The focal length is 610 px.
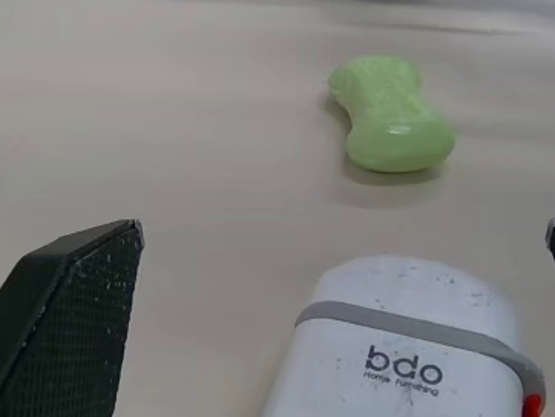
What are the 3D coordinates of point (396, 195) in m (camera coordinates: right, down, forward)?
(0.054, -0.006, 0.271)

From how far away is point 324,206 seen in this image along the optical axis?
270 millimetres

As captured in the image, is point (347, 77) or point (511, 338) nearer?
point (511, 338)

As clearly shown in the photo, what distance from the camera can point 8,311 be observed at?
0.224 ft

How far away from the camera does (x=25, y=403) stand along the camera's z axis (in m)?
0.063

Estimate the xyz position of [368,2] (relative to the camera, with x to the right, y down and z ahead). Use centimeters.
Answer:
(7.0, -15.9, 46.0)

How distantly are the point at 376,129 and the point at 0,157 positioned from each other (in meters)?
0.190

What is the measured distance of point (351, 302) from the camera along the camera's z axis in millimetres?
171

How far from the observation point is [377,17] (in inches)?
17.08

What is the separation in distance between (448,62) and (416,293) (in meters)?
0.245

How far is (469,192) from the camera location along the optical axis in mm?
270

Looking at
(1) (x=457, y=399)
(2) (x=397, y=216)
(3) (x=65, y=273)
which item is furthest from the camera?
(2) (x=397, y=216)

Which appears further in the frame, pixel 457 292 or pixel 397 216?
pixel 397 216

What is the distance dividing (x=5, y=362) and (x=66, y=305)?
0.012 meters

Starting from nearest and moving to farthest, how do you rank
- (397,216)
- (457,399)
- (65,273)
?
1. (65,273)
2. (457,399)
3. (397,216)

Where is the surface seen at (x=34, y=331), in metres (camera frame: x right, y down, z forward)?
(-0.026, 0.013, 0.066)

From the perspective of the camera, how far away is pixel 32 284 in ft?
0.238

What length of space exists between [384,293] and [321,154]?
0.454 ft

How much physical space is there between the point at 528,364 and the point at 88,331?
12.1 centimetres

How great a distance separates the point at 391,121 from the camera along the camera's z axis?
0.273 m

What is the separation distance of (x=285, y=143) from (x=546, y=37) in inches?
8.43

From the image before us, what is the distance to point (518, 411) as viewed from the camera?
0.151 m

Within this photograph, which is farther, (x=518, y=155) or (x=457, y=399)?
(x=518, y=155)
